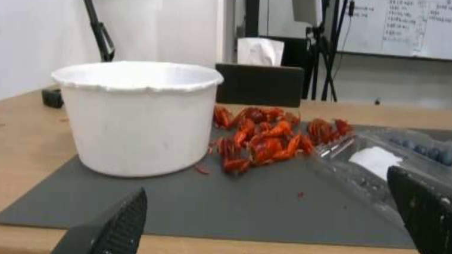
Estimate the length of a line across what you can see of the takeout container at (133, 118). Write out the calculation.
Real size ≈ 18.0 cm
Edge pixels: (69, 118), (211, 118)
Apparent size = 211 - 69 = 142 px
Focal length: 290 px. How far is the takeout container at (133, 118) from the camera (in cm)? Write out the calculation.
Distance from the camera = focal length * real size / apparent size = 290 * 18.0 / 142 = 36.8 cm
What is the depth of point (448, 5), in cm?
241.9
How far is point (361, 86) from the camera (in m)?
2.843
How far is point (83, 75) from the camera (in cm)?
43.9
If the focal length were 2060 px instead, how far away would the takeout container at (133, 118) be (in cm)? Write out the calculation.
Distance from the camera = focal length * real size / apparent size = 2060 * 18.0 / 142 = 261.1 cm
